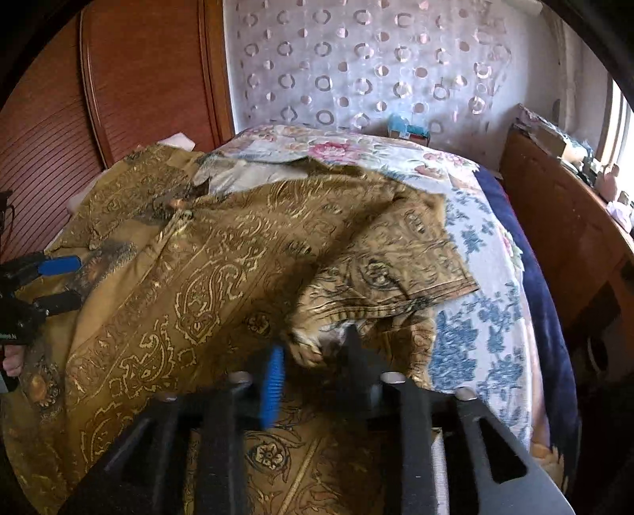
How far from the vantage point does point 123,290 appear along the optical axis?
0.616 feet

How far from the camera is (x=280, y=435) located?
0.113 meters

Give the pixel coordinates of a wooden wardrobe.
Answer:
(138, 79)

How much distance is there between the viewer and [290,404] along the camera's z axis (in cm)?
12.5

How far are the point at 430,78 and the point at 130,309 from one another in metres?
2.033

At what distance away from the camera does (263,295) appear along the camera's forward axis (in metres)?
0.186

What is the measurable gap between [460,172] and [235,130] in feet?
6.509

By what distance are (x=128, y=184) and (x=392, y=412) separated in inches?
18.83

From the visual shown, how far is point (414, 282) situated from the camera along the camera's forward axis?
0.145m

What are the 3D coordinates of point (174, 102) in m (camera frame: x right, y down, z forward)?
(-0.628, -0.747, 0.762)

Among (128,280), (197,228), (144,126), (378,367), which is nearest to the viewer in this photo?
(378,367)

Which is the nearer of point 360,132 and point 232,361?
point 232,361

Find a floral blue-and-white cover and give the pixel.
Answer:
(487,253)

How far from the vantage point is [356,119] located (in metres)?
1.648

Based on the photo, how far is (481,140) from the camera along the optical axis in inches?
54.88

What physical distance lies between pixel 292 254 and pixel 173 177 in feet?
0.974

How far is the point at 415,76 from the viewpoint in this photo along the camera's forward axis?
125.9 cm

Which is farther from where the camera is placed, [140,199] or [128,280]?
[140,199]

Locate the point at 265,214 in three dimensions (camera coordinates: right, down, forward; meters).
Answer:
(-0.054, -0.060, 0.255)
